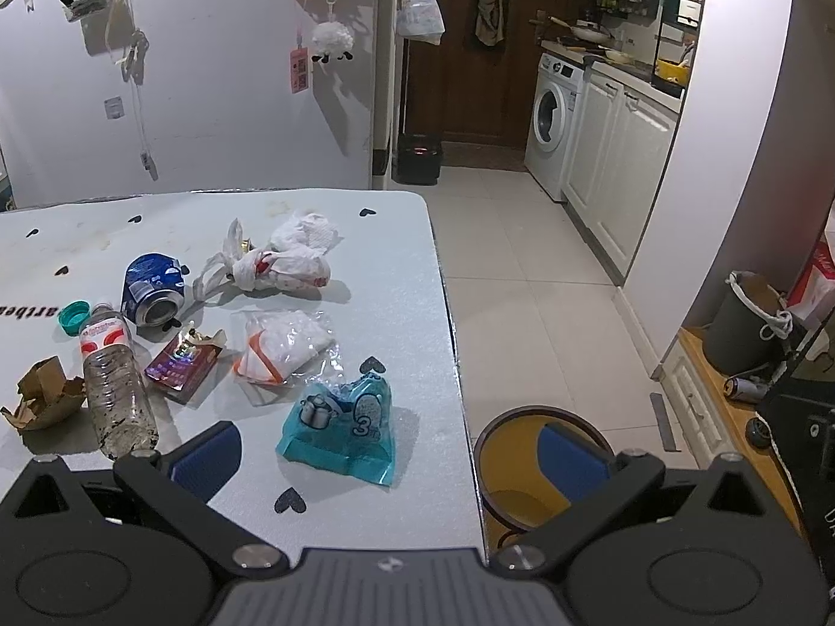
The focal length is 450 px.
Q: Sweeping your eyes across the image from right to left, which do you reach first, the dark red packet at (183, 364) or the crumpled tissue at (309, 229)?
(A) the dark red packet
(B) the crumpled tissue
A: B
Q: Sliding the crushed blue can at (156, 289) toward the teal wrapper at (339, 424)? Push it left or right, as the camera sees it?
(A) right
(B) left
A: A
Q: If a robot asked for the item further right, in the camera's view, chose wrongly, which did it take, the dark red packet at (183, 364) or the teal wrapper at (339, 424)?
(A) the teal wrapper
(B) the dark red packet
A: B
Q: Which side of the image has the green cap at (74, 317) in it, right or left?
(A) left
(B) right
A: A
